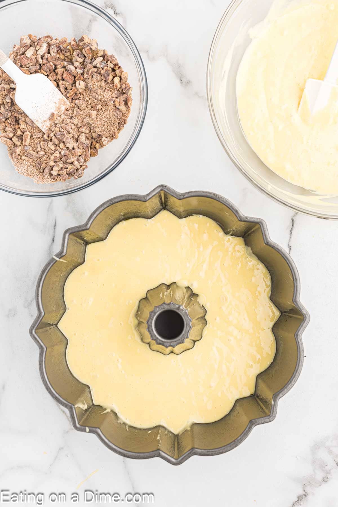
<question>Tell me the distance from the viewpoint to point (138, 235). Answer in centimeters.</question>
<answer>52.7</answer>
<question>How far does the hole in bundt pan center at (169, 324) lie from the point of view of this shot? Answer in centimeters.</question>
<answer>54.1</answer>
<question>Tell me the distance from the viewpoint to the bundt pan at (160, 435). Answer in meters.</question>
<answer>0.520</answer>
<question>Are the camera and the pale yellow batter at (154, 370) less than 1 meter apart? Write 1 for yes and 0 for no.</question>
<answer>1</answer>
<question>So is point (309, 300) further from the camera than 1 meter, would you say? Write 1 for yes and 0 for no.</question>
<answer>0</answer>
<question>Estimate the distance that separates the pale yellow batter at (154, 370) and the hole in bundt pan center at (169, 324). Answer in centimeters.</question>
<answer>4.8</answer>
